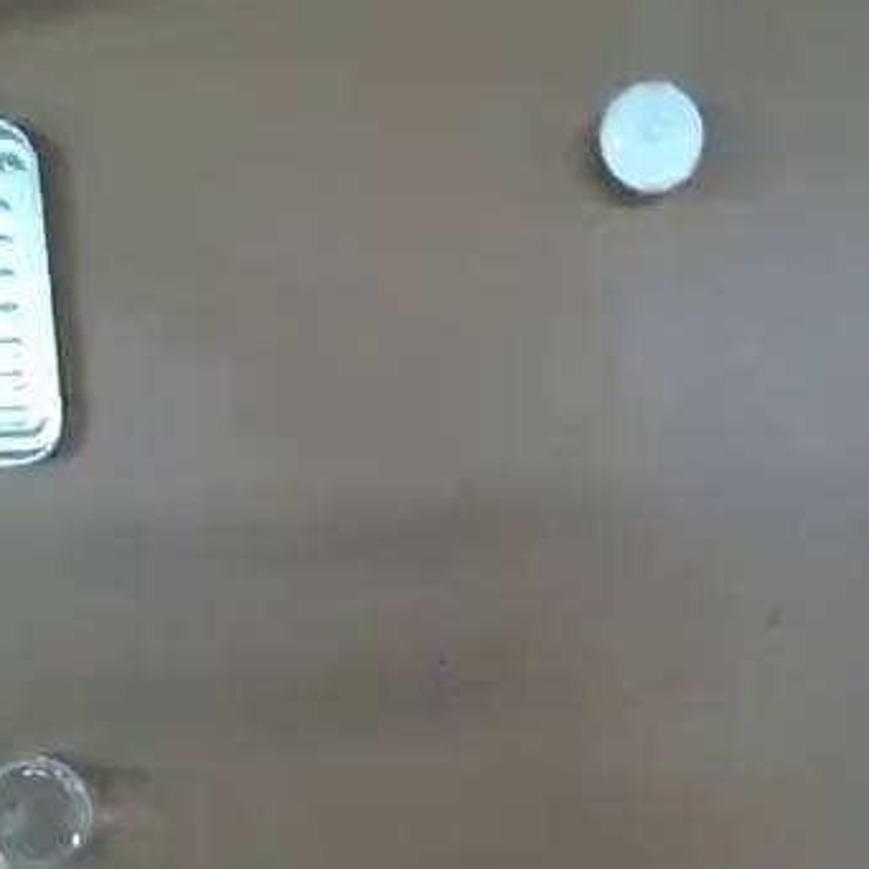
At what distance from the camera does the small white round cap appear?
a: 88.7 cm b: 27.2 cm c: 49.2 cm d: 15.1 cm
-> c
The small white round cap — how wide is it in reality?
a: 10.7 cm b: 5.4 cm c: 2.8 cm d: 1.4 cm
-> b
